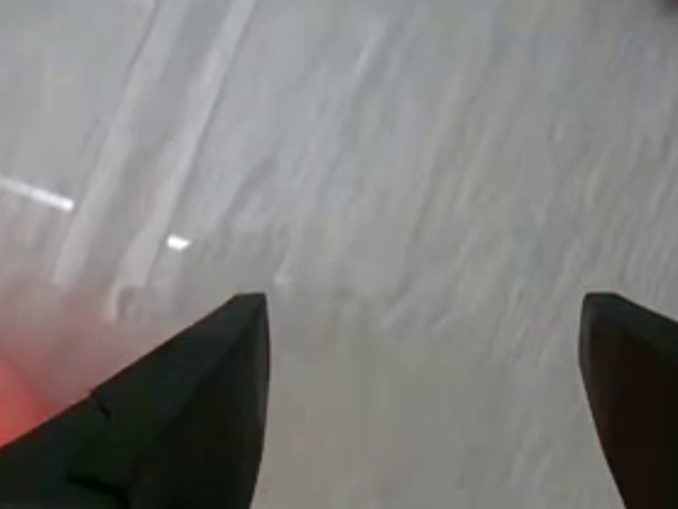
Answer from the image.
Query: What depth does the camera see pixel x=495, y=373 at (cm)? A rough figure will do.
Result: 32cm
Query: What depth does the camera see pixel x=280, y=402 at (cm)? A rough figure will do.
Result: 30cm
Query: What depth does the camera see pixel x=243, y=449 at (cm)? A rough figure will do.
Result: 9cm
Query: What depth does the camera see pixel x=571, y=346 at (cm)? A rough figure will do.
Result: 32cm
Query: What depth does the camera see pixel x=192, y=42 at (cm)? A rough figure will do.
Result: 30cm
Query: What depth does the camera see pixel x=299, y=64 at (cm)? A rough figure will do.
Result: 31cm
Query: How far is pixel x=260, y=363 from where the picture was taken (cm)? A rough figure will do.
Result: 10cm
